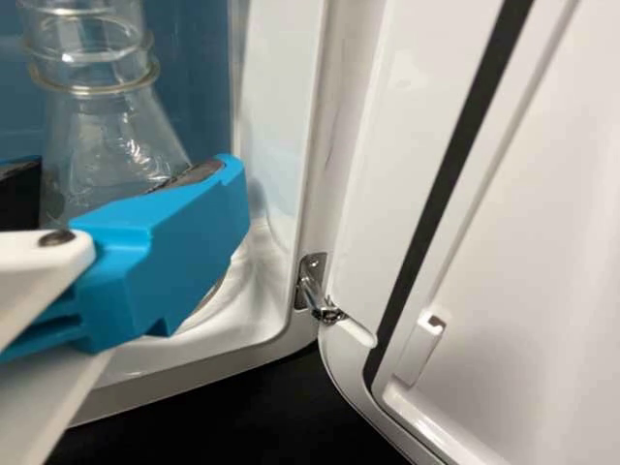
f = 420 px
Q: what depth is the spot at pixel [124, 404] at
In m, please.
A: 0.185 metres
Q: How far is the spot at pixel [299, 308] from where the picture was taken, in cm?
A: 18.7 centimetres
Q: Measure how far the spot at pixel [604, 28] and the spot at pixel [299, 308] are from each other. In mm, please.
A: 142 millimetres
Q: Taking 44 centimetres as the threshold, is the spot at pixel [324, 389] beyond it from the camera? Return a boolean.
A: false
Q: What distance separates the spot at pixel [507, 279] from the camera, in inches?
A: 4.7 inches
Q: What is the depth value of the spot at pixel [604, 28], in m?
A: 0.082 metres
